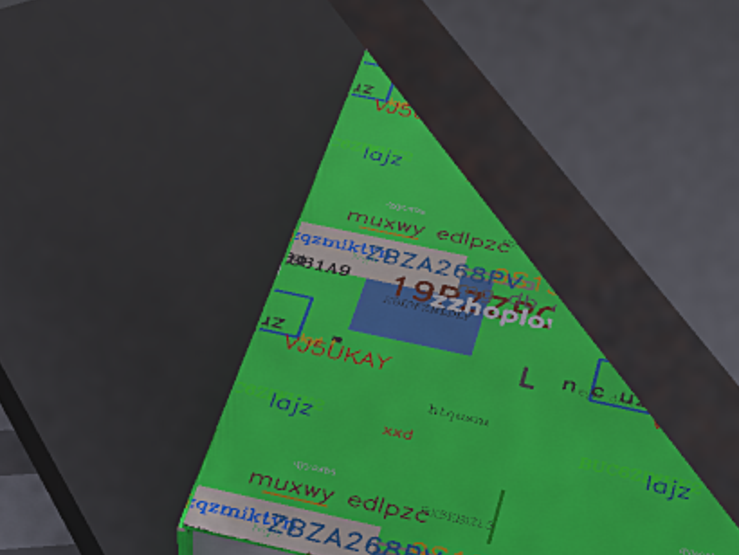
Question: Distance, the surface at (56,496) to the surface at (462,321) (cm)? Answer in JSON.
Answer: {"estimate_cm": 9.8}

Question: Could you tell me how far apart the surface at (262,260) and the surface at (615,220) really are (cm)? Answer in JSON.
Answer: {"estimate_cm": 32.7}

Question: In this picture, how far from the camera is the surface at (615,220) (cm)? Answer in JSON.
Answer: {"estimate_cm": 25.5}

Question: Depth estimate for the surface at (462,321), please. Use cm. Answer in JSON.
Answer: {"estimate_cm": 53.8}

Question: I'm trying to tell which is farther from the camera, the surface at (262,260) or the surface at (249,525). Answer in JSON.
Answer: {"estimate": "surface at (262,260)"}

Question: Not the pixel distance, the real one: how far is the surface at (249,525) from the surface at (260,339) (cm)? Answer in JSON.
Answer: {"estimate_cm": 5.1}

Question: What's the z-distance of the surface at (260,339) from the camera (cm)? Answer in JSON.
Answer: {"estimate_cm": 53.1}

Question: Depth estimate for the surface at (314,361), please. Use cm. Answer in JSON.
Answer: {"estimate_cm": 52.8}

